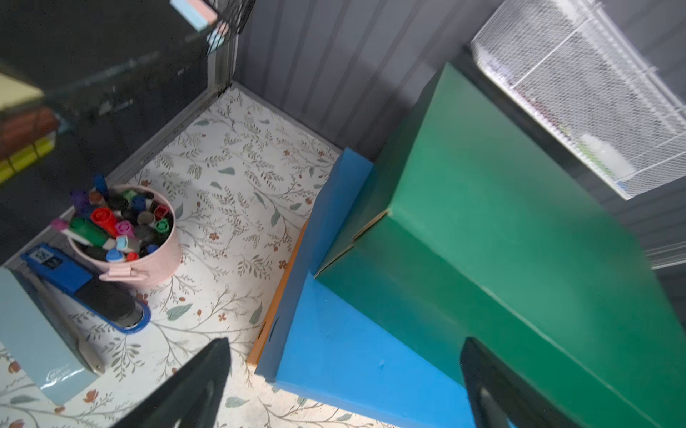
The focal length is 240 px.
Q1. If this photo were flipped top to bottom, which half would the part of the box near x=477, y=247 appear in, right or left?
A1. right

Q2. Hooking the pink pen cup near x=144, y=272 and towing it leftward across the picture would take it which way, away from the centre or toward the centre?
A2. away from the centre

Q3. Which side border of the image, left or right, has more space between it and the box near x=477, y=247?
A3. left

